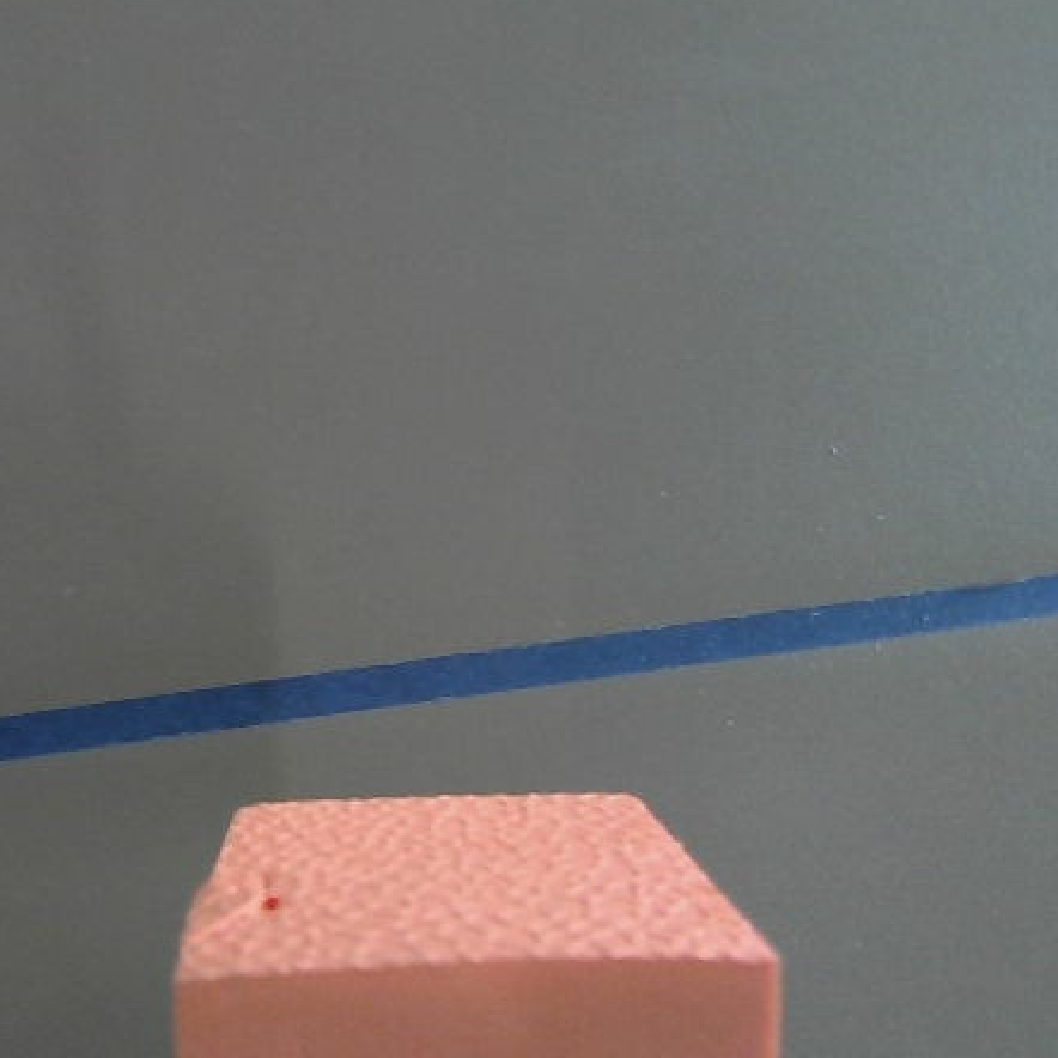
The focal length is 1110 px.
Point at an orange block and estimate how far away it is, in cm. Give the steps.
Location: (451, 925)
Edge pixels: (187, 926), (750, 926)
Size in pixels = 750 − 187 = 563 px
Real size ≈ 5.5 cm
Depth = focal length × real size ÷ size in pixels = 1110 × 5.5 ÷ 563 = 10.8 cm
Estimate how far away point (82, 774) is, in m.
0.272
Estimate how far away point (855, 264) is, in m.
0.298
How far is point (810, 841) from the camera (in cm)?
28.5
